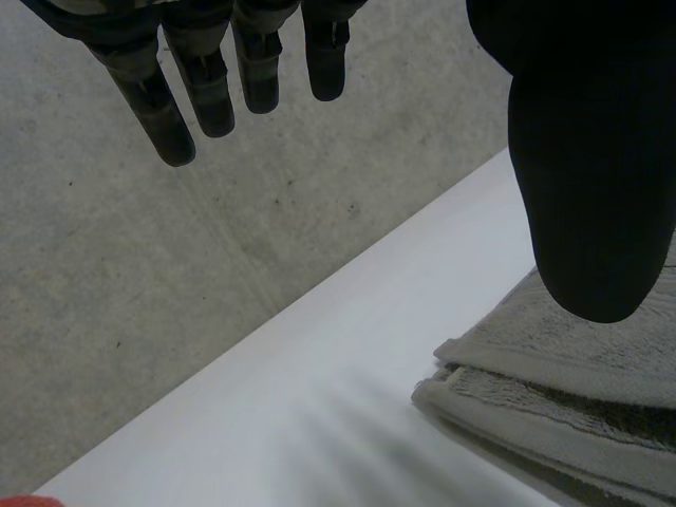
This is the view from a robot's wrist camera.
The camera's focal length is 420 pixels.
> Which one is closer to the lens, the spot at (382,390) or the spot at (59,352), in this image?
spot at (382,390)
> What depth would a depth sensor at the camera report for the spot at (214,435), in cm? Just the number.
39.5
> Which is closer to where the photo was taken from, the spot at (295,120) or the spot at (235,458)?
spot at (235,458)
> Now find how far the spot at (364,37) is from the spot at (235,458). Use cm. Just the number.
70.0
> Does the camera see the spot at (364,37) from a shorter distance than the spot at (221,251)? Write 1 for yes and 0 for no.
0
> What is the Euclidean distance between the spot at (382,390) and the spot at (214,435), in cm? Just the number.
18.6
